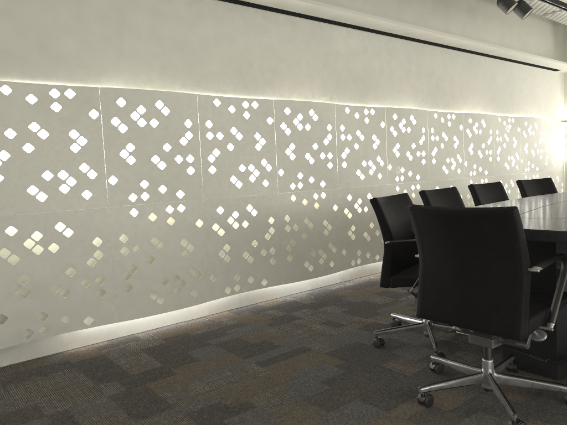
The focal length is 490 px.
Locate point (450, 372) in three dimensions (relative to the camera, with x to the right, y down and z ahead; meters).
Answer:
(0.73, 0.69, 2.13)

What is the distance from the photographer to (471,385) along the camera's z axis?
1994 millimetres

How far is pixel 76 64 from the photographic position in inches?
104

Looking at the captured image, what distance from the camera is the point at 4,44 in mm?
2418

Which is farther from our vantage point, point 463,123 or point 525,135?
point 525,135

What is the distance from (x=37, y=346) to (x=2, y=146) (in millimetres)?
1035

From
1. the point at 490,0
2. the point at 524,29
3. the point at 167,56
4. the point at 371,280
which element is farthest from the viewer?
the point at 524,29

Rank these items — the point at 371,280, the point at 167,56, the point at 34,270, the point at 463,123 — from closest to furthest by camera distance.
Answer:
the point at 34,270 < the point at 167,56 < the point at 371,280 < the point at 463,123

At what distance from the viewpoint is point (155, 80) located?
2.92 metres

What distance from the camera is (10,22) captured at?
2.43 m

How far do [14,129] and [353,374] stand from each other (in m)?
1.99

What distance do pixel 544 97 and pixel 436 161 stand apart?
2529mm

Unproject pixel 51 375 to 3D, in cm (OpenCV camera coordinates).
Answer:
(-109, 77, 231)

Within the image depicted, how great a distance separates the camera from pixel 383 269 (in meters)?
2.41

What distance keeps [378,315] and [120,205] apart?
166 cm

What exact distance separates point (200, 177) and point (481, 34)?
372 cm

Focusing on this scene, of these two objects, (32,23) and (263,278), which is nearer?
(32,23)

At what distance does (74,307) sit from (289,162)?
66.6 inches

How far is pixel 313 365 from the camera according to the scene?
7.48 ft

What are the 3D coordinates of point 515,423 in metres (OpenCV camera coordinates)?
(0.76, 0.69, 1.61)

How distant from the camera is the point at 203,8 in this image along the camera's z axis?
10.2ft

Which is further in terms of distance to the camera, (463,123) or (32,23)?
(463,123)

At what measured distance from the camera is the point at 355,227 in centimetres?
395
